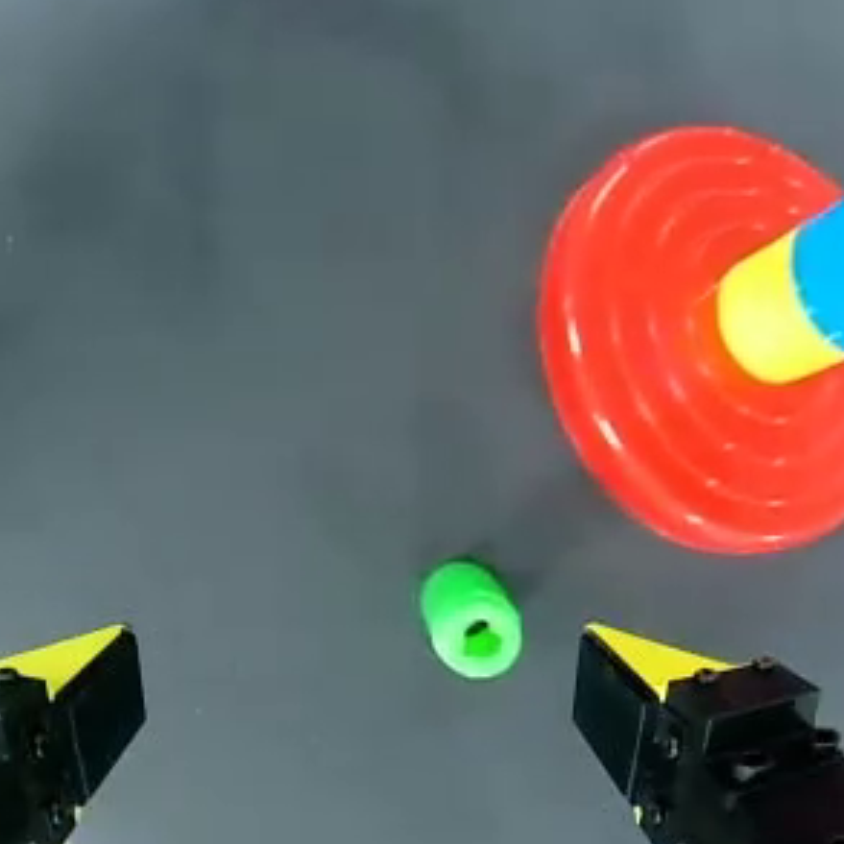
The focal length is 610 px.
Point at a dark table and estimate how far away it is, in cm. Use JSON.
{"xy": [214, 182], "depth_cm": 22.8}
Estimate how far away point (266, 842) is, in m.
0.20
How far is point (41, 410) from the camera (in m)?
0.22
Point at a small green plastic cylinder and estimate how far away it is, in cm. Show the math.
Location: (473, 617)
Edge pixels: (430, 640), (510, 600)
Size in the image = sqrt((510 - 430)**2 + (640 - 600)**2) = 89 px
Actual size ~ 2.4 cm
Depth = focal length * actual size / size in the image = 610 * 2.4 / 89 = 16.4 cm
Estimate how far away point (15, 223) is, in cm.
23.3
